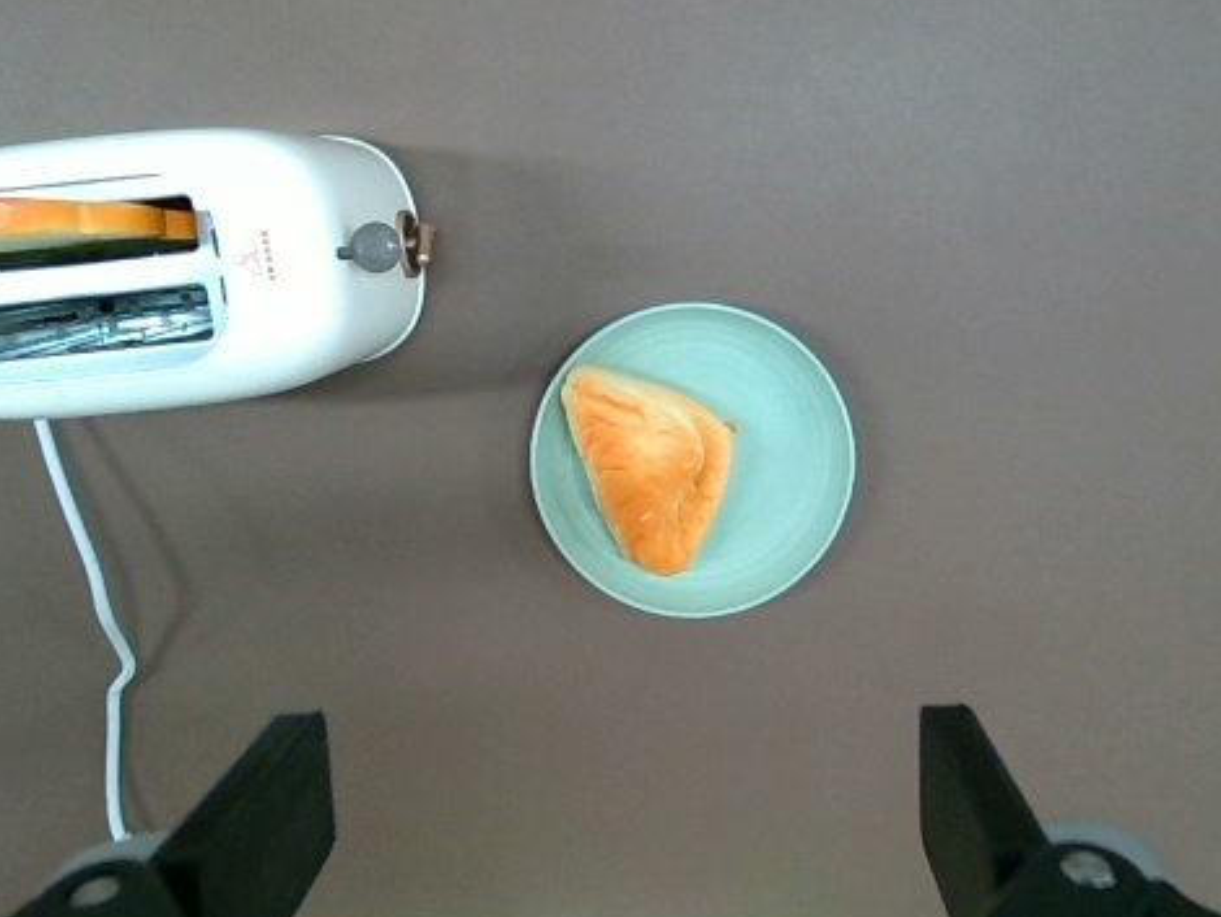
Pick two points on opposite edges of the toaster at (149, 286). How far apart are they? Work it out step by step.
True size ≈ 13.0 cm
Edge pixels: (136, 132), (160, 409)
Apparent size = sqrt((160 - 136)^2 + (409 - 132)^2) = 278 px
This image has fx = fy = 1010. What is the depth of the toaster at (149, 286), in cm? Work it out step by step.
Depth = focal length * true size / apparent size = 1010 * 13.0 / 278 = 47.2 cm
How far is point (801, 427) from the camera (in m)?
0.630
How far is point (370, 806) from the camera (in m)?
0.675
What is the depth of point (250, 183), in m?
0.456
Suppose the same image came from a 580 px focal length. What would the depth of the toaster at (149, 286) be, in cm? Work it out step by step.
Depth = focal length * true size / apparent size = 580 * 13.0 / 278 = 27.1 cm
